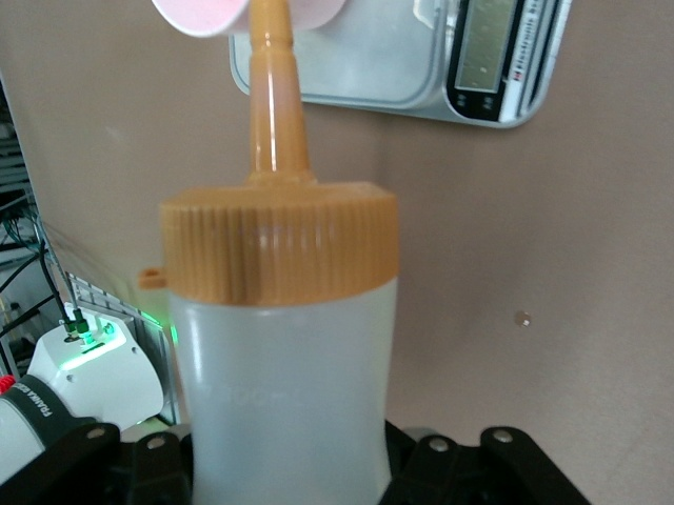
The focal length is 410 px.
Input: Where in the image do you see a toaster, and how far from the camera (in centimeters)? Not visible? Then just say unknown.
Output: unknown
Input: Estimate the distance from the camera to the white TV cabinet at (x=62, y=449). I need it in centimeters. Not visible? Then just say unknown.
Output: unknown
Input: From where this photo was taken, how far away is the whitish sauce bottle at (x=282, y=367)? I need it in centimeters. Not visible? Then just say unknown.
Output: 8.7cm
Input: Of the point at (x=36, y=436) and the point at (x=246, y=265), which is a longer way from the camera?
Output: the point at (x=36, y=436)
